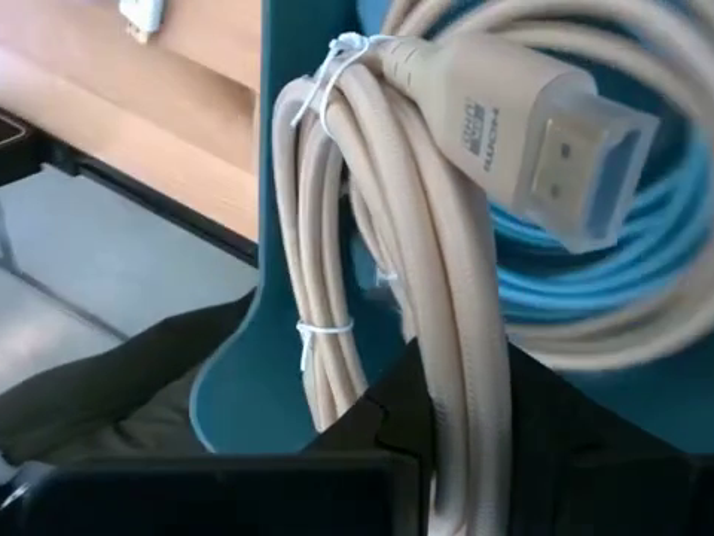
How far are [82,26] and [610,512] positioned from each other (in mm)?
321

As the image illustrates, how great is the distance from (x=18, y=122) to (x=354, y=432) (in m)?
0.359

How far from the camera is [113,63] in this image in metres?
0.274

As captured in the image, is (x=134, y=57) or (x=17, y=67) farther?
(x=17, y=67)

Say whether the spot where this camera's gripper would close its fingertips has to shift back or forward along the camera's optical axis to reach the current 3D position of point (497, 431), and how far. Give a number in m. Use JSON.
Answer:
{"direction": "back", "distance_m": 0.031}

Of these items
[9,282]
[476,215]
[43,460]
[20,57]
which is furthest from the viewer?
[9,282]

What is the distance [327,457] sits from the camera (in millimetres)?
36

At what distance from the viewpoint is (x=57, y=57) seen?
0.291m

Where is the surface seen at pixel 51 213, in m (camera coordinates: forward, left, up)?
(1.865, 1.109, 0.198)

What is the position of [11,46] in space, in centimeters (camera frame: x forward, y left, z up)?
(30.3, 20.2, 13.0)

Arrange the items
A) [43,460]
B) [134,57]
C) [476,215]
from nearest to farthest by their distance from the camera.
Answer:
[476,215] → [134,57] → [43,460]

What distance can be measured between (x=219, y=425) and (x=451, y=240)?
14.5 centimetres

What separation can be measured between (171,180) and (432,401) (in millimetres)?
272

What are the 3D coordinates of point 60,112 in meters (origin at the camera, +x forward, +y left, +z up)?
(0.316, 0.183, 0.096)

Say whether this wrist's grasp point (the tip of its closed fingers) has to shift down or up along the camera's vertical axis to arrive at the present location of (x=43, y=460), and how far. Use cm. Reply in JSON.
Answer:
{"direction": "down", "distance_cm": 24.1}

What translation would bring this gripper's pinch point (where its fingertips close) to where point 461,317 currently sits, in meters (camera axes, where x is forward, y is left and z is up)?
(-0.030, 0.005, 0.011)

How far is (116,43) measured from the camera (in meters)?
0.266

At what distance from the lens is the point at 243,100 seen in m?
0.249

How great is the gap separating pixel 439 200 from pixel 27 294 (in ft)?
8.727

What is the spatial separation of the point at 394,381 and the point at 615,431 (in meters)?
0.034

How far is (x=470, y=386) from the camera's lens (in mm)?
77

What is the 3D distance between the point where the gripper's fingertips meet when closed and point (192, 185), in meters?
0.236

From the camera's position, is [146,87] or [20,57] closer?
[146,87]

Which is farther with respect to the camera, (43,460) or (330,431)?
(43,460)

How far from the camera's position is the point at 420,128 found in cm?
8.6

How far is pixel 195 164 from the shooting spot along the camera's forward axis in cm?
28.8

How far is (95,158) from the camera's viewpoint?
325 millimetres
